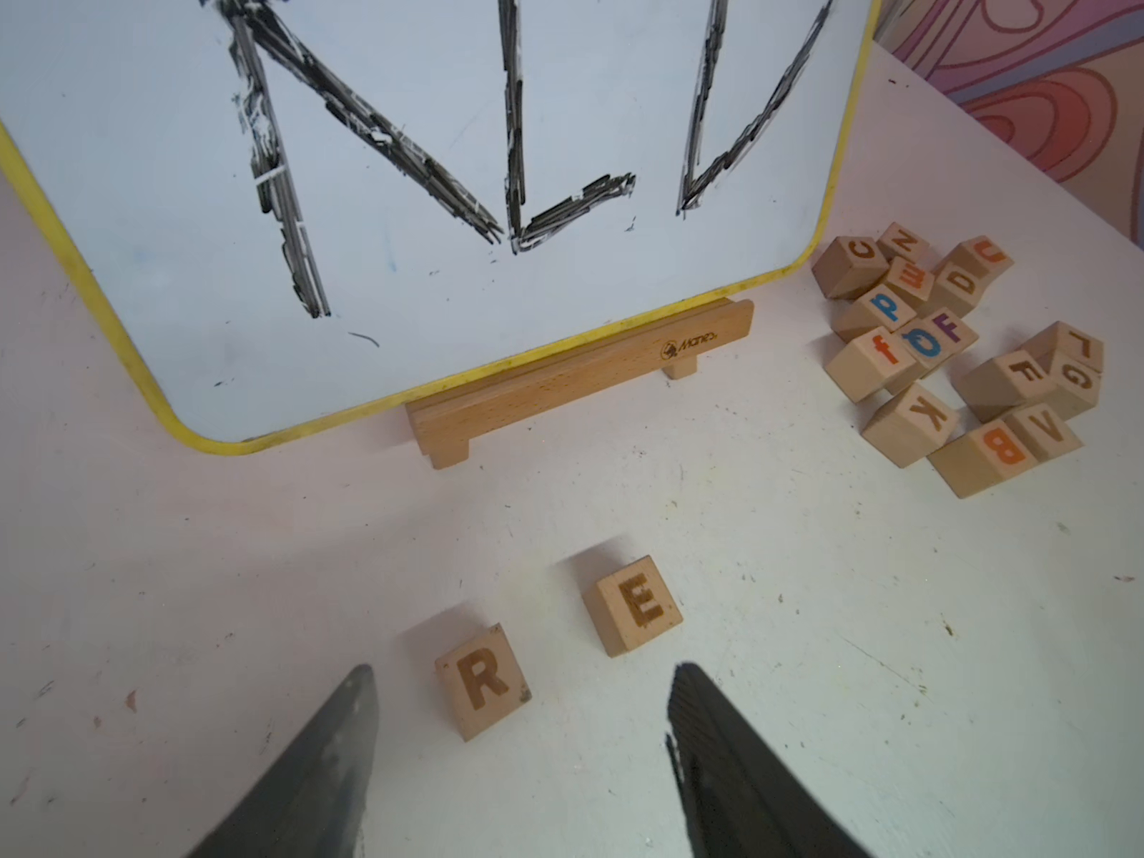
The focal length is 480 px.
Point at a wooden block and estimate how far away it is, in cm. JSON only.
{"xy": [481, 674], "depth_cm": 18.7}
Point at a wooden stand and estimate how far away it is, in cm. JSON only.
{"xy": [447, 418], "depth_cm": 20.7}
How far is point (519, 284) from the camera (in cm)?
21.3
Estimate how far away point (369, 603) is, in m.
0.22
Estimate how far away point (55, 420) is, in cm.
24.5
